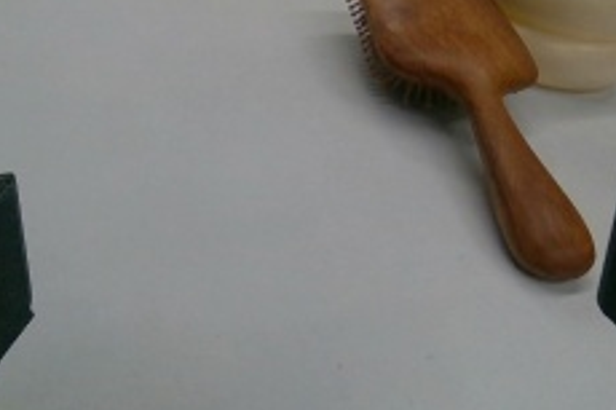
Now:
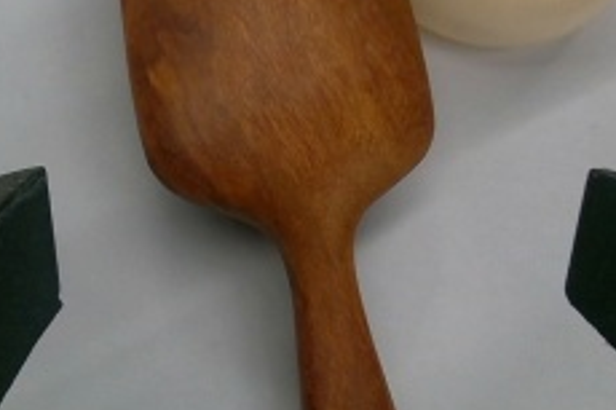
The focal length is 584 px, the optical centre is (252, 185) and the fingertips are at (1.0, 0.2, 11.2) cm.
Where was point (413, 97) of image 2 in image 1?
[524, 52]
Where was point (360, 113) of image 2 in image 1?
[499, 48]
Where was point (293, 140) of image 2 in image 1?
[464, 49]
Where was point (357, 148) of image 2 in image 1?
[499, 58]
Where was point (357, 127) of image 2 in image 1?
[498, 51]
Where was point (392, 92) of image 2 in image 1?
[513, 46]
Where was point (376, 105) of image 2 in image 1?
[506, 48]
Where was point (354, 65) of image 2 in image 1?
[492, 33]
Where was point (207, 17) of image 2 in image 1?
[416, 9]
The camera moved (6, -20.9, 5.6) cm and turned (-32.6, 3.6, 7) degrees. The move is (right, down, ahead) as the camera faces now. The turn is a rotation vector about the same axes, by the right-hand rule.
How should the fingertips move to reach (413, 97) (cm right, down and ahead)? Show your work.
Same point in image 1: (524, 52)
Lens distortion: small
Without the rotation = (524, 52) rotated by (32.6, -3.6, -7) degrees = (529, -444)
Shift in y = -444 - 97 = -541 px
Pixels from centre = -444 - 185 = -629 px
Depth = (focal length * move down - pixels from centre * move ahead) / shift = (584 * (-20.9) - (-629) * 5.6) / (-541) = (-12205.6 - (-3522.4)) / (-541) = -8683.2 / (-541) = 16.1 cm
Right of the camera = (x - centre x) * depth / focal length = (413 - 252) * 16.1 / 584 = 4.4 cm
Down from the camera = (y - centre y) * depth / focal length = (97 - 185) * 16.1 / 584 = -2.4 cm
Offset = (right, down, depth) - fingertips = (4.4, -2.4, 16.1) - (1.0, 0.2, 11.2) = (3.4, -2.6, 4.9) cm
Between the fingers? no
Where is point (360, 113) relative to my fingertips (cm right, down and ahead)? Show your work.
Same point in image 1: (499, 48)
Lens distortion: small
Without the rotation = (499, 48) rotated by (32.6, -3.6, -7) degrees = (496, -448)
Shift in y = -448 - 113 = -561 px
Pixels from centre = -448 - 185 = -633 px
Depth = (focal length * move down - pixels from centre * move ahead) / shift = (584 * (-20.9) - (-633) * 5.6) / (-561) = (-12205.6 - (-3544.8)) / (-561) = -8660.8 / (-561) = 15.4 cm
Right of the camera = (x - centre x) * depth / focal length = (360 - 252) * 15.4 / 584 = 2.8 cm
Down from the camera = (y - centre y) * depth / focal length = (113 - 185) * 15.4 / 584 = -1.9 cm
Offset = (right, down, depth) - fingertips = (2.8, -1.9, 15.4) - (1.0, 0.2, 11.2) = (1.8, -2.1, 4.2) cm
Between the fingers? no
